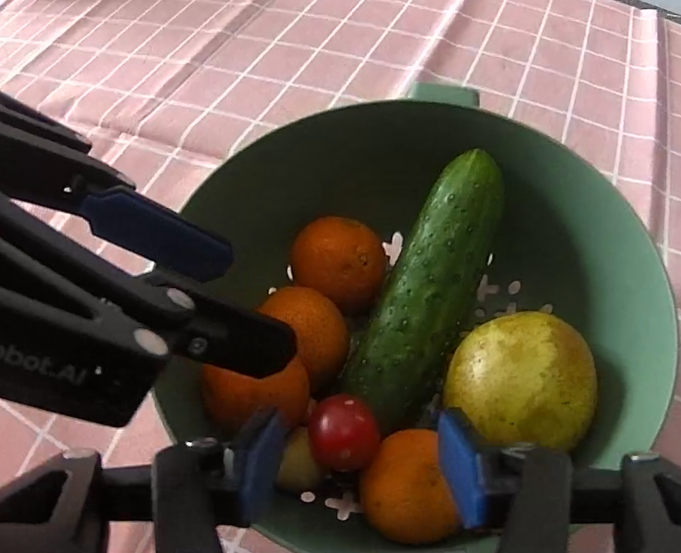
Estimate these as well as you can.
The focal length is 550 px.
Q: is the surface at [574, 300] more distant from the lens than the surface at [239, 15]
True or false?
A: false
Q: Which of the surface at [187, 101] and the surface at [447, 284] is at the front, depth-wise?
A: the surface at [447, 284]
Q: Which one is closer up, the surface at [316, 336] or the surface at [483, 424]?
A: the surface at [483, 424]
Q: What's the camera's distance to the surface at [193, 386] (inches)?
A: 7.6 in
